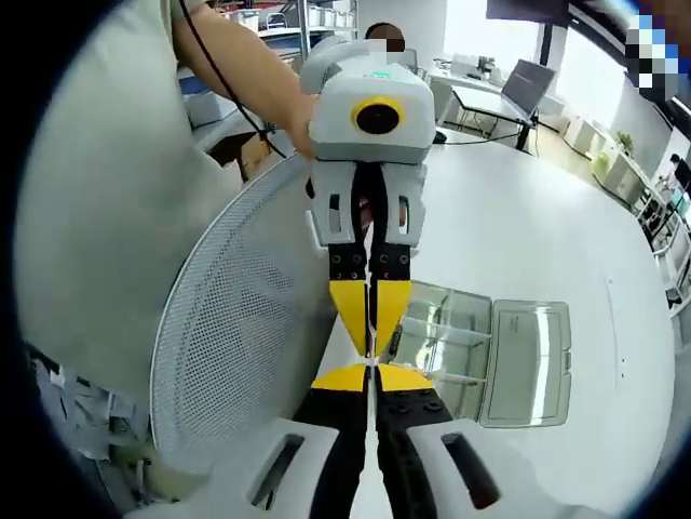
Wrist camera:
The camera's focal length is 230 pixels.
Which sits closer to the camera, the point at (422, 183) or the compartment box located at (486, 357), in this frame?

The point at (422, 183).

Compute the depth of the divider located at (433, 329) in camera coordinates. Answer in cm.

Close to 25.3 cm.

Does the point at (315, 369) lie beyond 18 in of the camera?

Nope.

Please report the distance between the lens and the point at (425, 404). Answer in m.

Maybe 0.065 m.

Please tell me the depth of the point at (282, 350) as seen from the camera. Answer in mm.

The camera is 261 mm from the point at (282, 350).

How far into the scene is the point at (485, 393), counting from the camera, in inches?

Close to 7.8 in.

